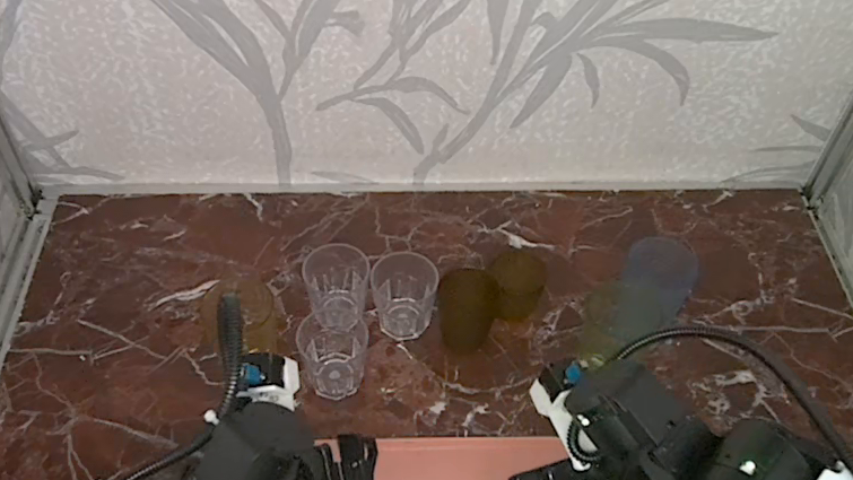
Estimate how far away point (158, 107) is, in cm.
117.1
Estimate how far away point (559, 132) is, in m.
1.220
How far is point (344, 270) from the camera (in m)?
1.101
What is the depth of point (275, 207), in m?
1.224
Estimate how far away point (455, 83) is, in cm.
114.7
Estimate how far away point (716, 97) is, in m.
1.172
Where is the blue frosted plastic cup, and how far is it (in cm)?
(659, 276), 100.7 cm
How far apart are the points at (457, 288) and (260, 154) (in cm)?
39.7
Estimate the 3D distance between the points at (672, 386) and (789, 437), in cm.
50.7
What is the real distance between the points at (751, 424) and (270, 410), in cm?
33.4
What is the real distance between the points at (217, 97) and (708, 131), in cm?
71.4
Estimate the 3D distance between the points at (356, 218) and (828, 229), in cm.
71.1
